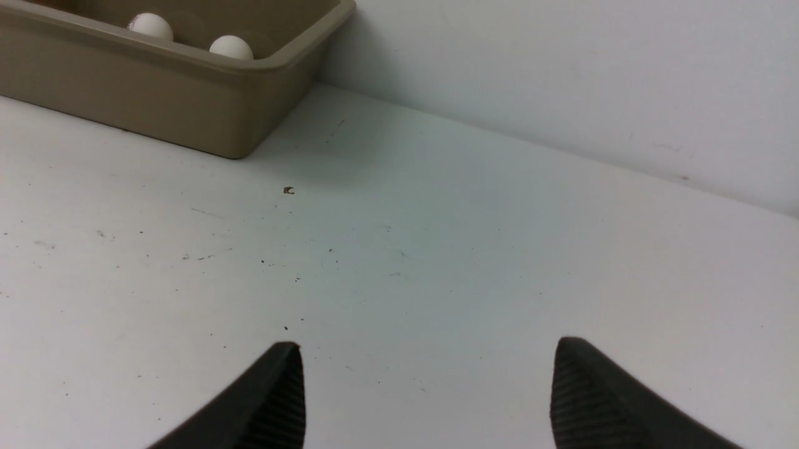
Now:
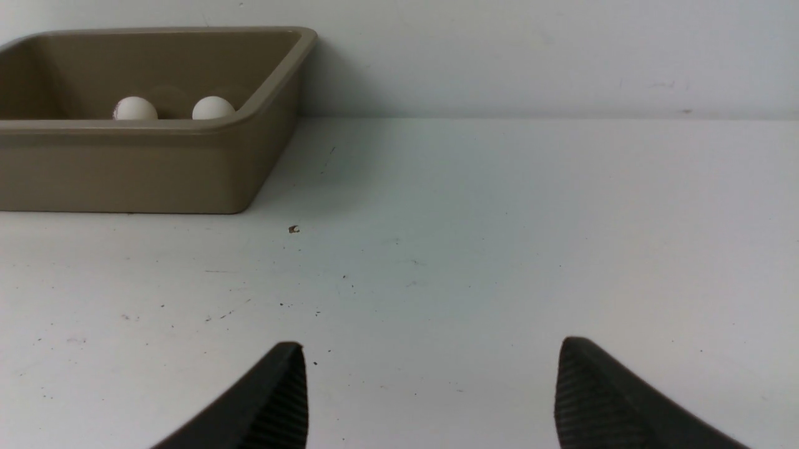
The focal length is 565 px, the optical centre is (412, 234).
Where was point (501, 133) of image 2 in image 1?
[508, 151]
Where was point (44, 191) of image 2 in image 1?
[42, 84]
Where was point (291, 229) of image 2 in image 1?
[286, 190]
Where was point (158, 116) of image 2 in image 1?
[174, 39]
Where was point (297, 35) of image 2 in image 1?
[338, 1]
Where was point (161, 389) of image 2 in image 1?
[124, 316]
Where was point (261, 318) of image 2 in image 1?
[239, 270]
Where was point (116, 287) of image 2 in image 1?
[96, 201]
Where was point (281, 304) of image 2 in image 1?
[262, 261]
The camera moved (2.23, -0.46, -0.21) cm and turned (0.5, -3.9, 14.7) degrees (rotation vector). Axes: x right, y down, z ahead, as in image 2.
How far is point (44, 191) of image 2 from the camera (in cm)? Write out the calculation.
Same point in image 1: (42, 84)
Lens distortion: small
Corrected for the turn = (42, 84) rotated by (-0.5, 3.9, -14.7) degrees = (71, 185)
Disparity in x = 71 − 44 = 27 px
Pixels from centre = 71 − 412 = -341 px
Depth = (focal length × move right − pixels from centre × move ahead) ÷ disparity = (565 × 2.23 − (-341) × (-0.21)) ÷ 27 = (1259.95 − 71.61) ÷ 27 = 1188.34 ÷ 27 = 44.0 cm
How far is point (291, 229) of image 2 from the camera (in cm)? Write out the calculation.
Same point in image 1: (286, 190)
Lens distortion: small
Corrected for the turn = (286, 190) rotated by (-0.5, 3.9, -14.7) degrees = (319, 224)
Disparity in x = 319 − 291 = 28 px
Pixels from centre = 319 − 412 = -93 px
Depth = (focal length × move right − pixels from centre × move ahead) ÷ disparity = (565 × 2.23 − (-93) × (-0.21)) ÷ 28 = (1259.95 − 19.53) ÷ 28 = 1240.42 ÷ 28 = 44.3 cm
